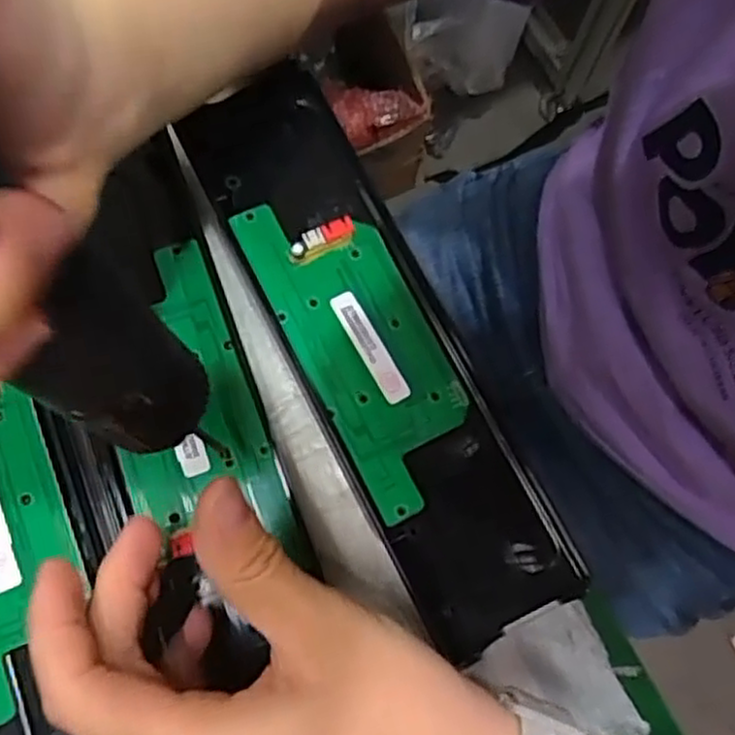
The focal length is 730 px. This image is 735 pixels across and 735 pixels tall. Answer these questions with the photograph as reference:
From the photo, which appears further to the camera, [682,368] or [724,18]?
[682,368]

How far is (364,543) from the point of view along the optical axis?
28.4 centimetres

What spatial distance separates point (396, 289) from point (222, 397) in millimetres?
82

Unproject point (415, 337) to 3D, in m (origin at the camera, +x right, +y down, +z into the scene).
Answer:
(0.019, -0.012, 0.296)

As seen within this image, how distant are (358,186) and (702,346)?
0.554 ft

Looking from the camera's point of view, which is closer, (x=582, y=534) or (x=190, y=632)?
(x=190, y=632)

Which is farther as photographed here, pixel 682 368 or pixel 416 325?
pixel 682 368

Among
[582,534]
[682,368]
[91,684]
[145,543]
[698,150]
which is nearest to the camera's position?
[91,684]

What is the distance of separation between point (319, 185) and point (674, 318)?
17.2cm

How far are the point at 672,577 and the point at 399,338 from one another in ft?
0.942

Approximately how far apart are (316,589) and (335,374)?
10.2 cm

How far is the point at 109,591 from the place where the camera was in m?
0.218

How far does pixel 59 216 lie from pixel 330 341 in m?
0.165

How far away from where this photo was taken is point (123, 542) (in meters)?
0.228

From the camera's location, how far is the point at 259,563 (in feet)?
0.647

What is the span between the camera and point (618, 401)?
42.3cm

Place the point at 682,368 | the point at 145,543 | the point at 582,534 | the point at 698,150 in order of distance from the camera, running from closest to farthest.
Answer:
the point at 145,543
the point at 698,150
the point at 682,368
the point at 582,534

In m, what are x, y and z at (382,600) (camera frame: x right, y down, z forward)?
(0.006, 0.086, 0.272)

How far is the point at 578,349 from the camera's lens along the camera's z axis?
43.1 cm

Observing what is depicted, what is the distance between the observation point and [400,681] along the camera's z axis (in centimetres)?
19.9

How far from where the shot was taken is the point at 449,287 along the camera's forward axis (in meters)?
0.515

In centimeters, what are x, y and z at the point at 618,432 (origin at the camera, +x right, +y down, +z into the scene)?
(15.0, 3.9, 43.4)

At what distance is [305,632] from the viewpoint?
0.641 feet
